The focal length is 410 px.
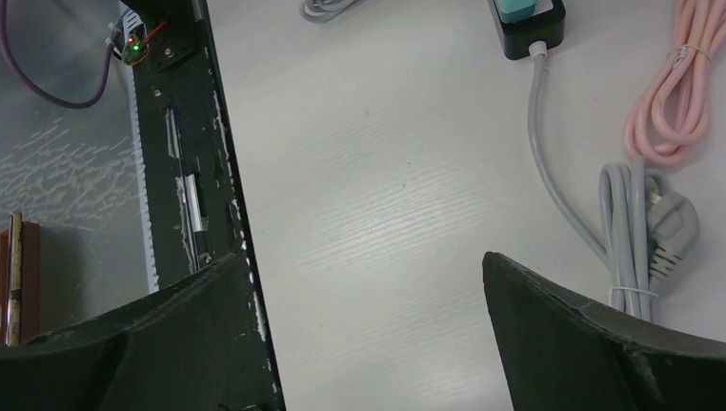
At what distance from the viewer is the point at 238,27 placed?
1.635ft

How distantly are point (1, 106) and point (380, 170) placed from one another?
0.651 m

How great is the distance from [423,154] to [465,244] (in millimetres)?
89

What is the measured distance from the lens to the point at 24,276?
0.475 m

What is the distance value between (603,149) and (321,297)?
259 mm

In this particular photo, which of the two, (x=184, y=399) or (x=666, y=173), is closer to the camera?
(x=184, y=399)

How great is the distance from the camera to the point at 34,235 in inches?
20.34

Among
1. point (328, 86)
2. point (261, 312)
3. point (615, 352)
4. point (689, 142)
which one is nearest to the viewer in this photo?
point (615, 352)

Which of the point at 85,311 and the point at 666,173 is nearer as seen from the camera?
the point at 666,173

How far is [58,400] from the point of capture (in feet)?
0.196

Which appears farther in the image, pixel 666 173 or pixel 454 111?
pixel 454 111

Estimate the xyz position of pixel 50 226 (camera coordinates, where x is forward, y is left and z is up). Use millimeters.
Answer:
(526, 401, -27)

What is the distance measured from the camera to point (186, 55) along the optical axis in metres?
0.505

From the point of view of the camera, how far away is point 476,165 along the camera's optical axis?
1.134ft

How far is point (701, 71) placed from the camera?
0.932ft

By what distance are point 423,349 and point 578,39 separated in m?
0.285

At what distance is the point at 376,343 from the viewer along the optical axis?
1.104 ft

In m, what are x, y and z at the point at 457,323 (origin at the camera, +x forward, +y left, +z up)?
(0.317, -0.074, -0.092)

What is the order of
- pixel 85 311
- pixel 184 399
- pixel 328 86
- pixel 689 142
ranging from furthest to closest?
pixel 85 311 > pixel 328 86 > pixel 689 142 > pixel 184 399

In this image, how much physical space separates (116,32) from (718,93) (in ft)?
2.243

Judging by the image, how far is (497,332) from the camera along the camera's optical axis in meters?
0.132

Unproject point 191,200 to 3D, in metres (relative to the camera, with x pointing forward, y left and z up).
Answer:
(0.450, 0.187, 0.005)

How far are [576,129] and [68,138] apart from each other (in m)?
0.618
